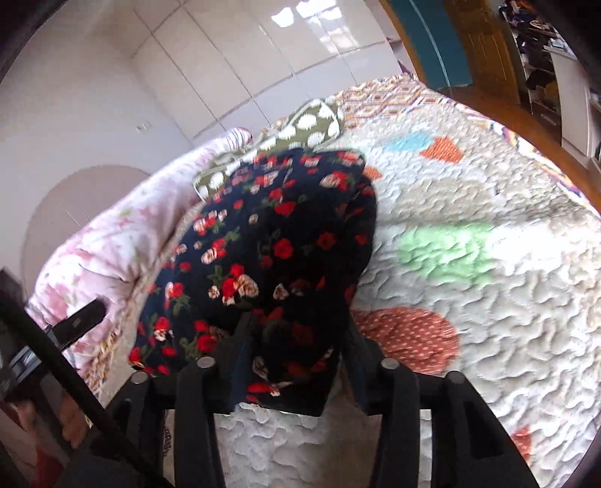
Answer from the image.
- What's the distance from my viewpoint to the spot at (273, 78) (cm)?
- It's 155.5 cm away.
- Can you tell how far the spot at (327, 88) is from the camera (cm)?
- Estimated at 159.6 cm.
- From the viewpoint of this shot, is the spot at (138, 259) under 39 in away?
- yes
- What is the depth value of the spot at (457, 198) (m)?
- Close to 0.209 m.
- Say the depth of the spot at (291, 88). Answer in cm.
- I'd estimate 161.5 cm.
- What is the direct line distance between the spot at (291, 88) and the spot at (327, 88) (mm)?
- That's roughly 316 mm.
